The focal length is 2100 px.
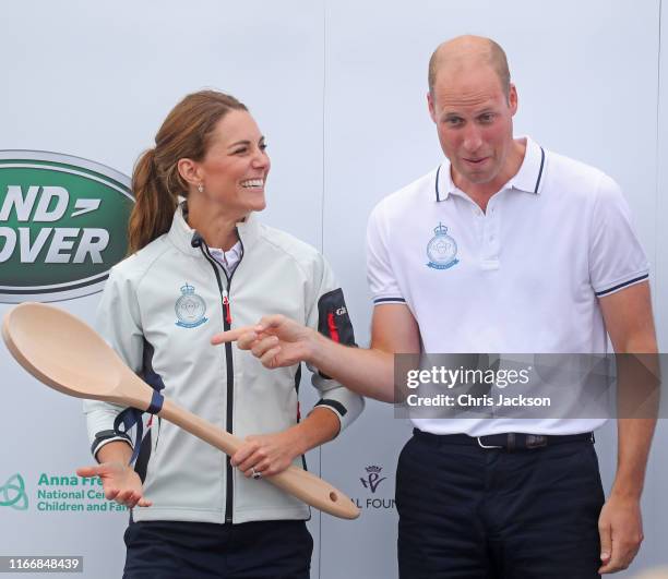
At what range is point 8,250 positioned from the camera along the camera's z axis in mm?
5895

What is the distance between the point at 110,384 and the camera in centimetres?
466

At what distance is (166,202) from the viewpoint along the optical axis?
546 centimetres

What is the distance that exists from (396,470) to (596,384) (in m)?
0.67

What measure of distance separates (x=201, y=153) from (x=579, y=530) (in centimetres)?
130

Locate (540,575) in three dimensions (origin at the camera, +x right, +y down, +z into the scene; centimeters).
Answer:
(47, 64, 472)

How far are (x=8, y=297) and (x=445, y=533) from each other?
1657 mm

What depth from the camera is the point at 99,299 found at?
19.6 ft

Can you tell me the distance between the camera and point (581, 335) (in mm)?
4945

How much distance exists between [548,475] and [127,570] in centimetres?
101

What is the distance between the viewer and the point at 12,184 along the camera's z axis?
5914 millimetres

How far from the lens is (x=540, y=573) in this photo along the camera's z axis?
4.72m

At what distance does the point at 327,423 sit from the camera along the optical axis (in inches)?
200

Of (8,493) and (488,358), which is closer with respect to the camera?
(488,358)

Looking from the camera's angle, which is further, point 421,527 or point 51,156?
point 51,156

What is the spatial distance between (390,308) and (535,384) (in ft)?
1.64

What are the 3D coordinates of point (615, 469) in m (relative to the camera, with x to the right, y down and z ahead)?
(0.79, 0.51, 5.89)

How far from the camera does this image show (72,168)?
592cm

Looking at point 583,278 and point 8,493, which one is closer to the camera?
point 583,278

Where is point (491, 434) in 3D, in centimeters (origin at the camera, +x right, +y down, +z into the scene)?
(37, 34, 486)

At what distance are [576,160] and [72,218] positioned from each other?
4.67 ft
